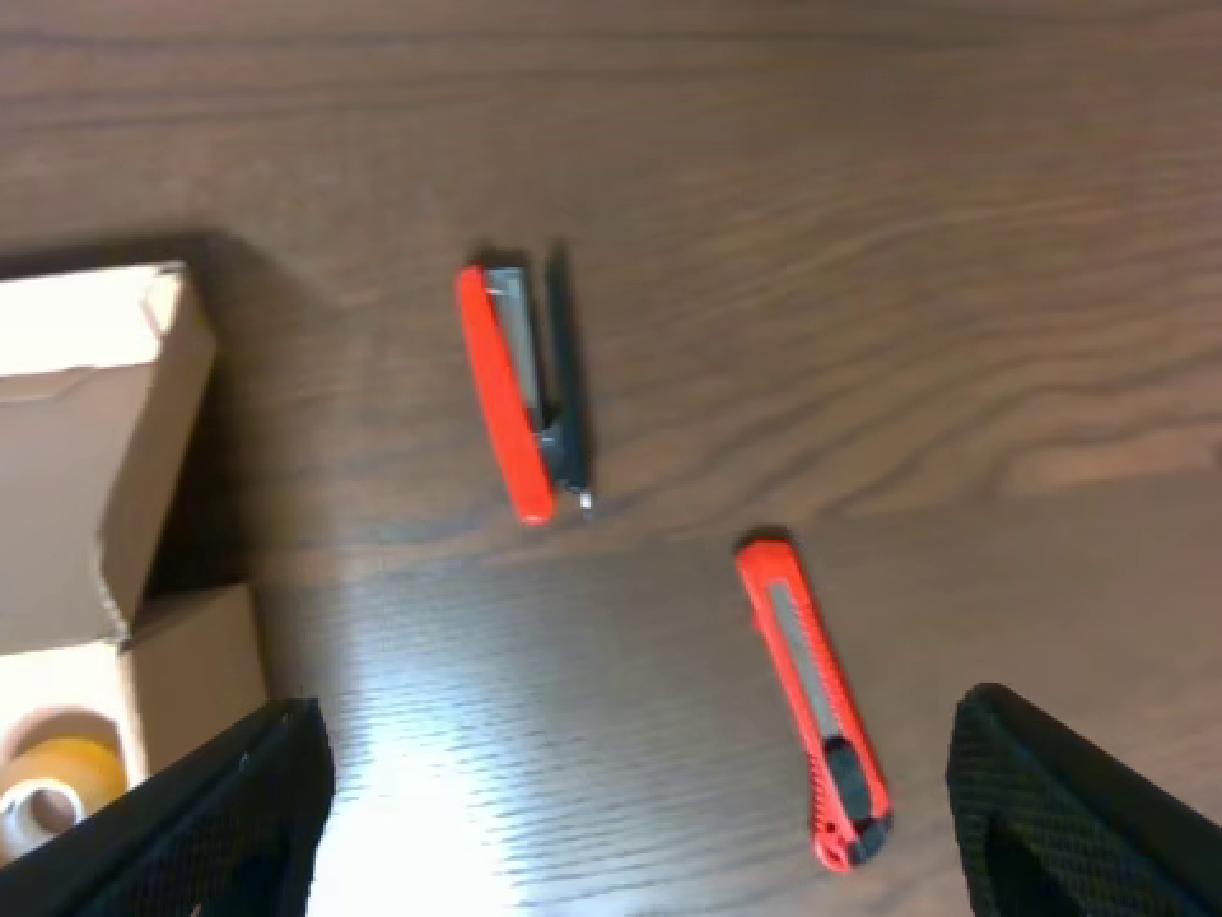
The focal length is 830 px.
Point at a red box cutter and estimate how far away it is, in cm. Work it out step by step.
Pixel: (846, 780)
Edge pixels: (775, 540), (862, 862)
Apparent span = sqrt((862 - 775)**2 + (862 - 540)**2) = 334 px
Real span ~ 14.5 cm
Distance from the camera = focal length * real span / apparent span = 830 * 14.5 / 334 = 36.0 cm
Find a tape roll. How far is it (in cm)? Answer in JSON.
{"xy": [59, 780], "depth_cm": 32.2}
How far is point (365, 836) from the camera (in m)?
0.35
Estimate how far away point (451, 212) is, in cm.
33.8
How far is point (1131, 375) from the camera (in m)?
0.36
